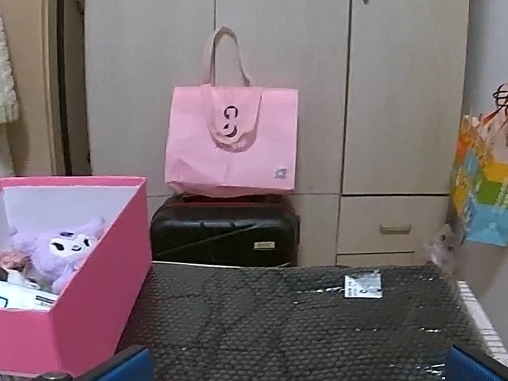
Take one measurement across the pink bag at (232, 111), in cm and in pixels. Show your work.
Real span ≈ 31.1 cm
Opposite edges: (171, 108), (297, 115)
Span in pixels = √((297 - 171)² + (115 - 108)²) = 126 px
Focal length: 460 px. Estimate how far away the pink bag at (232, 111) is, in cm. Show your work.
Distance = focal length · real span / span in pixels = 460 · 31.1 / 126 = 113.5 cm
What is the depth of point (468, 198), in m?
0.981
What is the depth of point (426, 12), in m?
1.110
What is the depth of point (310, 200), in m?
1.293
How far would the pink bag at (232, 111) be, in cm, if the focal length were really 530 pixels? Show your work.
Distance = focal length · real span / span in pixels = 530 · 31.1 / 126 = 130.8 cm
